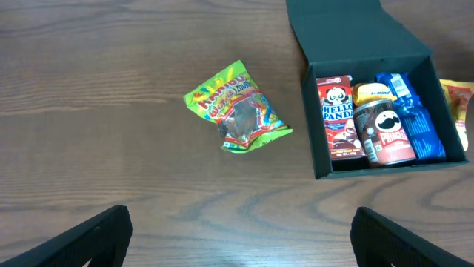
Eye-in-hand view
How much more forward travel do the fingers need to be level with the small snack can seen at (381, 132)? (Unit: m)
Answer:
0.261 m
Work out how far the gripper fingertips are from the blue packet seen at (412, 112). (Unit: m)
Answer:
0.417 m
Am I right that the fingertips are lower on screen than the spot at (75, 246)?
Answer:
no
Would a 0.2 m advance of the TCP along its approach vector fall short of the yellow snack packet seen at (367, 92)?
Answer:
yes
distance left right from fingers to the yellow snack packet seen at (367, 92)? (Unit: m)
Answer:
right 0.215 m
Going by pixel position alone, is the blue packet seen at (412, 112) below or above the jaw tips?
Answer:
above
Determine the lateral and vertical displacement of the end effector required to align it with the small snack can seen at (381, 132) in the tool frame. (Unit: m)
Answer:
right 0.220 m, down 0.088 m
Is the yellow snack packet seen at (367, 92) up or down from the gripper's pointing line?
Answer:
down
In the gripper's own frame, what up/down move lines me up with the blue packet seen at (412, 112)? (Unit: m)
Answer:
down 0.069 m
